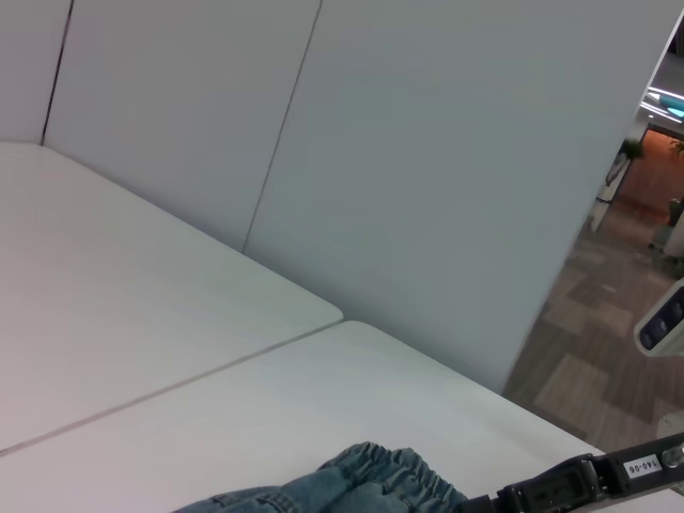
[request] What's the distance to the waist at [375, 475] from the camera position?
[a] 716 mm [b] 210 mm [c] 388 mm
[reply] c
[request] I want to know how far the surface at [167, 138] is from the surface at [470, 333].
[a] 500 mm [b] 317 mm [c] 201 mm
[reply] a
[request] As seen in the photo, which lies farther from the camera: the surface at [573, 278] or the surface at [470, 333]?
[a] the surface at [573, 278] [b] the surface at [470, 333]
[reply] a
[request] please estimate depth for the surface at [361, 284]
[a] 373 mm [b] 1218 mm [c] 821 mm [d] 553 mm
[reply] c
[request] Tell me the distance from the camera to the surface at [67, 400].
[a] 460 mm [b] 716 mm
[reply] a
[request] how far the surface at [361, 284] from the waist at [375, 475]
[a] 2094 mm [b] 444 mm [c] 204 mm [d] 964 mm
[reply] b
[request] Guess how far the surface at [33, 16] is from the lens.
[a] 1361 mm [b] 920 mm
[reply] b
